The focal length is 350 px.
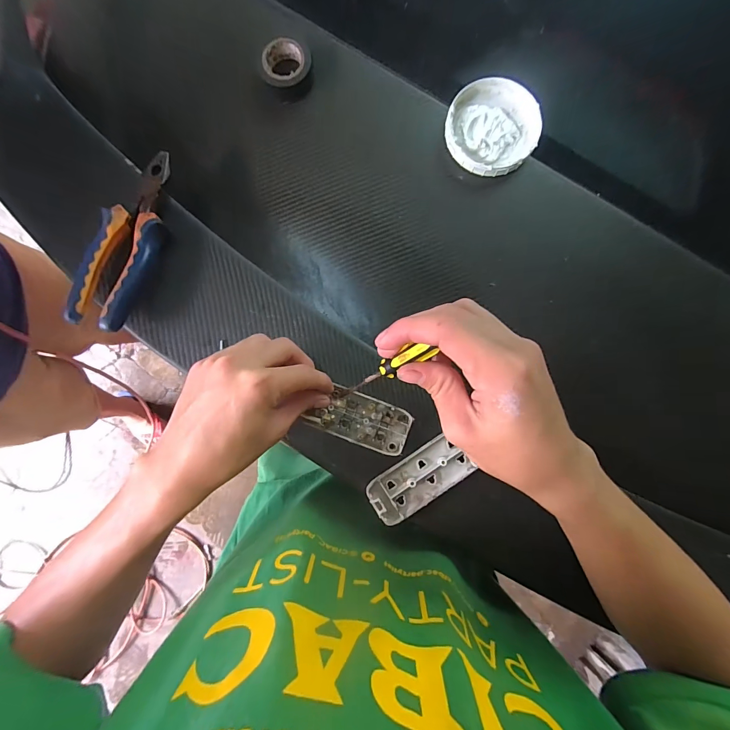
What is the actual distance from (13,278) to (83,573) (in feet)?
1.929

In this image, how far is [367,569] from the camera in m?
0.292

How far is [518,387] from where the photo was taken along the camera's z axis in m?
0.184

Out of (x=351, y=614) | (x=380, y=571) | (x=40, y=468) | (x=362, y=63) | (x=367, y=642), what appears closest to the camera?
(x=367, y=642)

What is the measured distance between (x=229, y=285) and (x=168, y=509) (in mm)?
205

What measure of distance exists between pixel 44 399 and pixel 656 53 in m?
1.009

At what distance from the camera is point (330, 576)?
274 mm

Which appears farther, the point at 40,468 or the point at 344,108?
the point at 40,468

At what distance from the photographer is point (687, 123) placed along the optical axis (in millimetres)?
355

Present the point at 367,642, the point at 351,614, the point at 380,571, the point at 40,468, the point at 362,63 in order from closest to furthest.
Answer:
the point at 367,642, the point at 351,614, the point at 380,571, the point at 362,63, the point at 40,468

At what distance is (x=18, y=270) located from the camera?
1.937 ft

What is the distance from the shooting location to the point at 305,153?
15.38 inches

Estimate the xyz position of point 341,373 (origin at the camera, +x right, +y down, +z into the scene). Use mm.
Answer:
(-23, 8, 343)

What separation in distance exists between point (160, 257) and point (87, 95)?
210 millimetres

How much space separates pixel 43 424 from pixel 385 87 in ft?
2.644

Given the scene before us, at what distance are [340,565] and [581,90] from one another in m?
0.529

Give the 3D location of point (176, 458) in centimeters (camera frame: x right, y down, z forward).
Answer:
(-12.7, 6.3, 23.9)

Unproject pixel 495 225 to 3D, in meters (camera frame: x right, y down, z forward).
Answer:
(0.140, -0.149, 0.378)

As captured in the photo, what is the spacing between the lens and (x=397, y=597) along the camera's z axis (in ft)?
0.894

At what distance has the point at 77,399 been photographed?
2.468 feet

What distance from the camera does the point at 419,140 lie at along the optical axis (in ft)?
1.261

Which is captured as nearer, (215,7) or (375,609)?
(375,609)

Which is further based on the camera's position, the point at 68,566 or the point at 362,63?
the point at 362,63
